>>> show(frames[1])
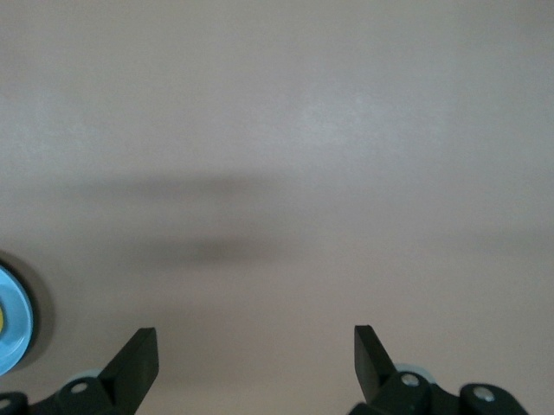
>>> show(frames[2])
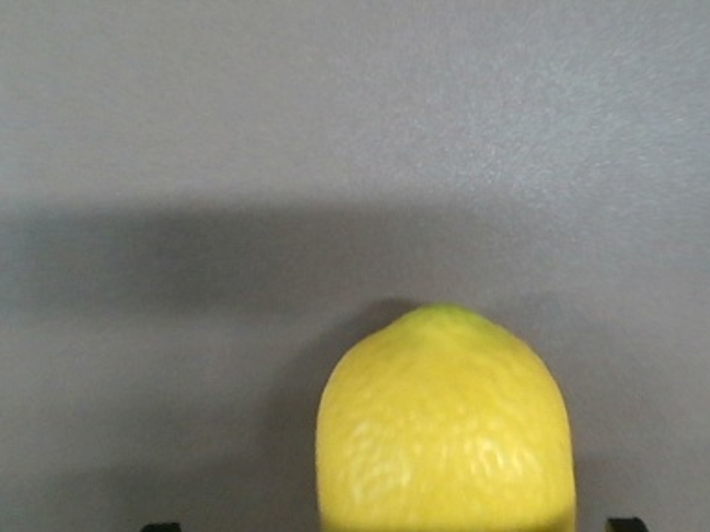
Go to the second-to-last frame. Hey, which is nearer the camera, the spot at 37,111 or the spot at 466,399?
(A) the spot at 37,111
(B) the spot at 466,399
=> (B)
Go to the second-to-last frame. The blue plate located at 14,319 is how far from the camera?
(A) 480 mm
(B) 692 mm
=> (A)
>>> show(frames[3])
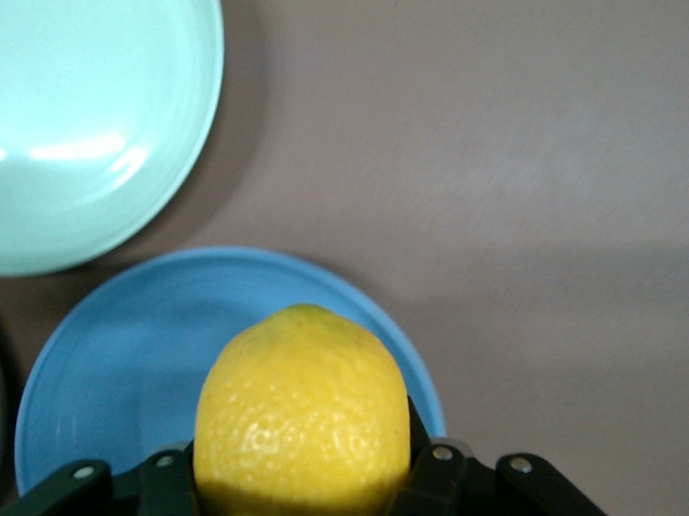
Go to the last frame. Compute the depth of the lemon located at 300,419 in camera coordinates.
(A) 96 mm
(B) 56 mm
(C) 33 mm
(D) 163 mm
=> (A)
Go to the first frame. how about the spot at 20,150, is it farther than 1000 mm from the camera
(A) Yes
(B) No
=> (B)
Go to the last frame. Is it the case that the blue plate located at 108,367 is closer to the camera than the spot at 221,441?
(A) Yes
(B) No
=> (B)
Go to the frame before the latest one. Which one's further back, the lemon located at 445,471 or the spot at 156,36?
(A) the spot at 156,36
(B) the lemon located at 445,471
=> (A)
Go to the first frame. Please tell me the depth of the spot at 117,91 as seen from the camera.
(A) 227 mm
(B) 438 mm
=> (B)
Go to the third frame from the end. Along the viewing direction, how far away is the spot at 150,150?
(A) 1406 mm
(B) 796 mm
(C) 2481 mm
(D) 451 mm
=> (D)
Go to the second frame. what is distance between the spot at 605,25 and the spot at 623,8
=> 6 mm.
